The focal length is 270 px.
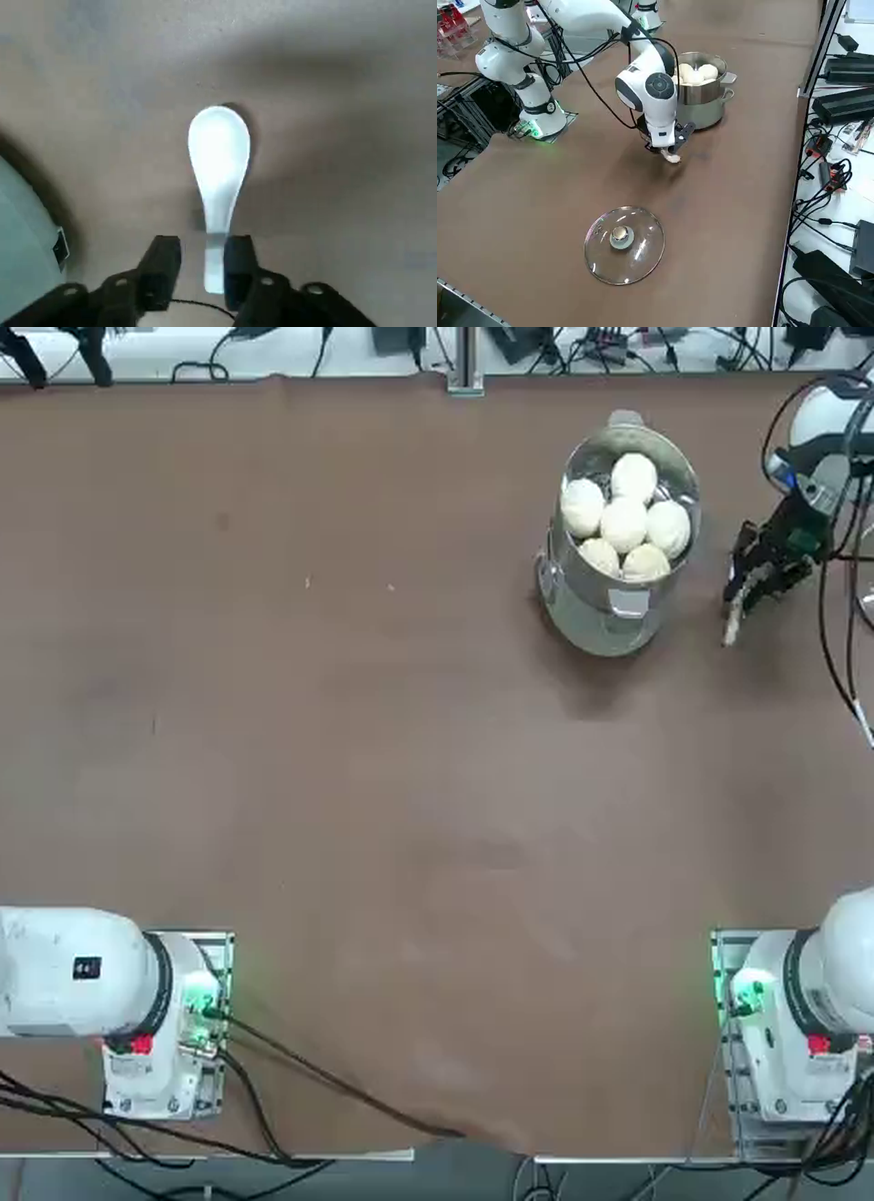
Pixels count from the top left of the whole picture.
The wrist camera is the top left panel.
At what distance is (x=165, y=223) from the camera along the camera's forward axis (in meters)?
0.205

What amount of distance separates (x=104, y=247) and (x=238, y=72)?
19.1cm

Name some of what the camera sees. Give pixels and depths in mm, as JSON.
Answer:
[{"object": "spoon", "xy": [219, 156], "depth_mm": 157}]

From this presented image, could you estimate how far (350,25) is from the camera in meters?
0.124

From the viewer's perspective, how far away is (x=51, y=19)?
0.156m

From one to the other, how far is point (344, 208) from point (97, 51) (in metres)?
0.180

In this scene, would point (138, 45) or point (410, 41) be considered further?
point (138, 45)

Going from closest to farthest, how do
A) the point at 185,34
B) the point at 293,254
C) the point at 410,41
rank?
the point at 410,41
the point at 185,34
the point at 293,254

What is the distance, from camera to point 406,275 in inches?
6.84

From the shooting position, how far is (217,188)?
16.4cm

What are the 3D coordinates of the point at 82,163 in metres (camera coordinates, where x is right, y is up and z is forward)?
(-0.105, 0.002, 0.199)

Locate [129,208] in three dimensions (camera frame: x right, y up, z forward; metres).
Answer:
(-0.071, -0.033, 0.207)

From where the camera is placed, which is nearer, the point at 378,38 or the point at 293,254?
the point at 378,38

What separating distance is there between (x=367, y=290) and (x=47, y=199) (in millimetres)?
263

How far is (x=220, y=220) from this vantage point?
0.574ft

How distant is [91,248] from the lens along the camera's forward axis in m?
0.240

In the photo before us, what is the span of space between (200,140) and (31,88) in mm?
127

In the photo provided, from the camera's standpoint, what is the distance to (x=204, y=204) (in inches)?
6.89
